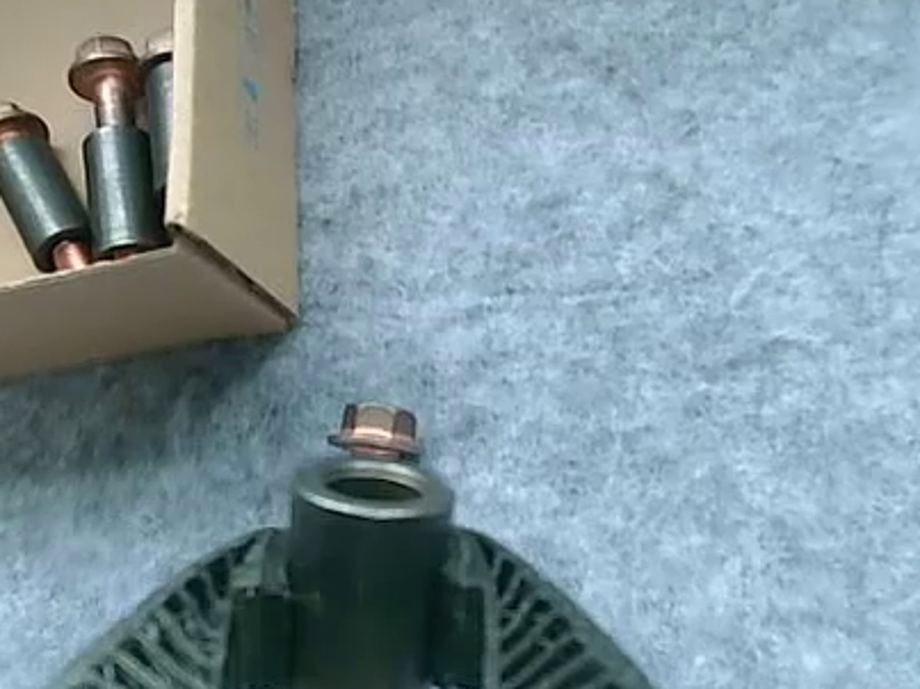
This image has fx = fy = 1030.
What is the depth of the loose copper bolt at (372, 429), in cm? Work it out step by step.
True size ~ 1.6 cm
Endpoints: (340, 425), (415, 435)
Size in pixels = sqrt((415 - 340)**2 + (435 - 425)**2) = 76 px
Distance = focal length * true size / size in pixels = 1030 * 1.6 / 76 = 21.7 cm
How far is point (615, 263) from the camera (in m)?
0.221
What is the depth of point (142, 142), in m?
0.256
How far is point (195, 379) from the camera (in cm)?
24.7
